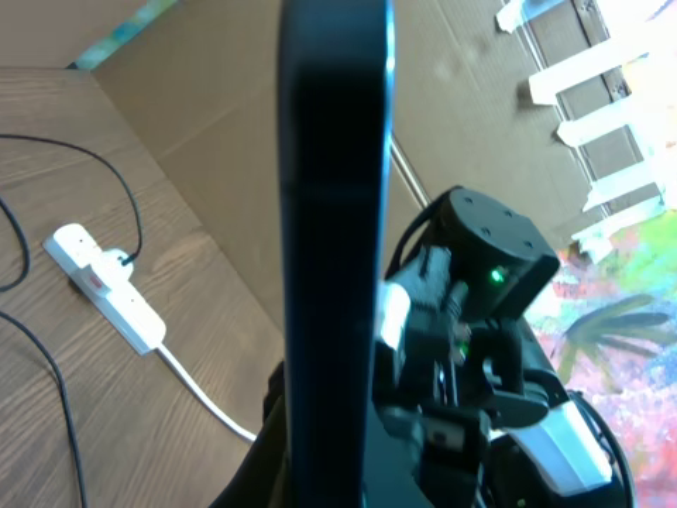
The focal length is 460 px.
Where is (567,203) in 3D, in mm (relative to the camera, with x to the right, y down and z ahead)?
(472, -103, 951)

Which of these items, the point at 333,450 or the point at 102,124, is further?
the point at 102,124

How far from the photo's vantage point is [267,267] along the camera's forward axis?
3.375 ft

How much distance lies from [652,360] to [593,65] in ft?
2.258

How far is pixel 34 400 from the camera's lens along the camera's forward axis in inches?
18.89

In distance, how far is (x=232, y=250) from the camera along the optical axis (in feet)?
3.331

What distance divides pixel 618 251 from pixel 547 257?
889 mm

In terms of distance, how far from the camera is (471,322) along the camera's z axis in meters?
0.265

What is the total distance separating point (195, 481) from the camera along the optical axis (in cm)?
62.1

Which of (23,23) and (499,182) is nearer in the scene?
(23,23)

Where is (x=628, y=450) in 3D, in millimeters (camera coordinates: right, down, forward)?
(738, 502, 1171)

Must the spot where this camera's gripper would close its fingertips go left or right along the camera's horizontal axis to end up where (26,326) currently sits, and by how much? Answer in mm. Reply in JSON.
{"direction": "left", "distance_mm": 355}

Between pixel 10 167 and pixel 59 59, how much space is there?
0.299m

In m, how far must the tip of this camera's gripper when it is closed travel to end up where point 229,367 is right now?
0.777

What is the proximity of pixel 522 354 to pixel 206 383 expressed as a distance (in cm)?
59.0

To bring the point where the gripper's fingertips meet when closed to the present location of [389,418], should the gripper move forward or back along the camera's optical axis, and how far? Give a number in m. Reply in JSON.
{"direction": "forward", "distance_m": 0.103}

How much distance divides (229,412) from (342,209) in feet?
2.563

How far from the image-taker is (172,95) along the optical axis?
909mm

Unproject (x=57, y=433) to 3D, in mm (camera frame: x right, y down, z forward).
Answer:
(-304, 194, 484)

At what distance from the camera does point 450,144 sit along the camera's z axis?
91.9cm

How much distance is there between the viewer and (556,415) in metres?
0.370

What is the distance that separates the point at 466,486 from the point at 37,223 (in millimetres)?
621

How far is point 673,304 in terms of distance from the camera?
3.358 feet

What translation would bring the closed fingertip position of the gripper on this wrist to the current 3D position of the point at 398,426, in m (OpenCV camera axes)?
(0.029, 0.040, 0.101)

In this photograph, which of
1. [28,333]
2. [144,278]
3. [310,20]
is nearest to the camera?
[310,20]

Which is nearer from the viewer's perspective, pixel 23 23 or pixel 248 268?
pixel 23 23

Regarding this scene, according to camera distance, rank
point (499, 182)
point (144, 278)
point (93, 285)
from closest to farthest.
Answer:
1. point (93, 285)
2. point (144, 278)
3. point (499, 182)
